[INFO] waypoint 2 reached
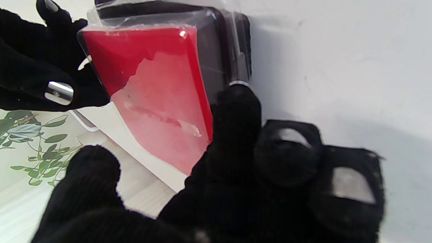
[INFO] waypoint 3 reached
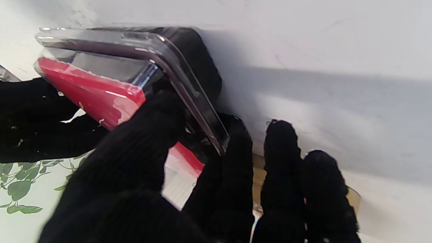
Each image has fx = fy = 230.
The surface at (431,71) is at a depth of 8.9 centimeters.
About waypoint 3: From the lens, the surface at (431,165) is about 12.7 centimeters away.
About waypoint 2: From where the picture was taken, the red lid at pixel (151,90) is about 16.5 centimeters away.
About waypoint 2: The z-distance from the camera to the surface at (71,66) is 20.9 centimeters.
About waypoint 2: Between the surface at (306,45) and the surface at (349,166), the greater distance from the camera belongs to the surface at (306,45).
